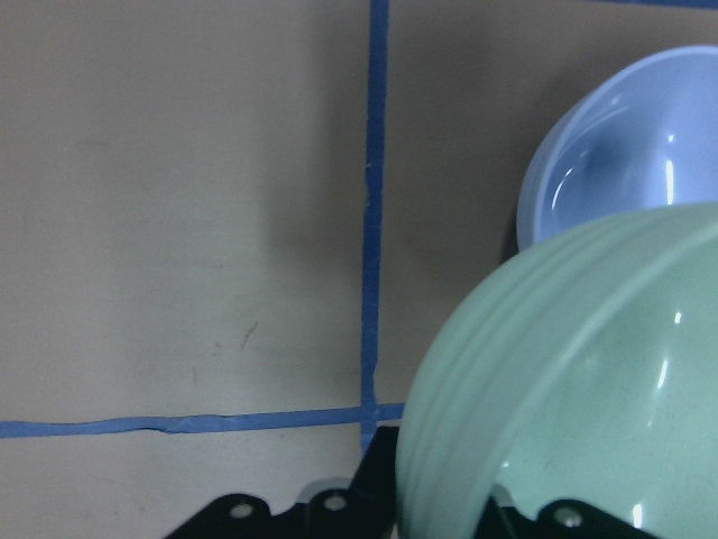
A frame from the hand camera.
The real-world distance between the point at [63, 40] and the point at [107, 504] is approximately 25.1 cm.
Of the point at [63, 40] and the point at [269, 410], the one nearer the lens is the point at [63, 40].
The range from the camera to the point at [330, 145] is 28.0 cm.
The point at [333, 255] lies at a distance from the point at [394, 55] of about 11.2 cm.
Seen from the camera, the point at [394, 55] lies at a depth of 27.6 cm.
The distance from the camera to the point at [675, 46] is 29.9 cm.
The image puts the point at [107, 504] at a depth of 29.9 cm.
Measured from the camera, the point at [333, 255] is 29.2 cm away.
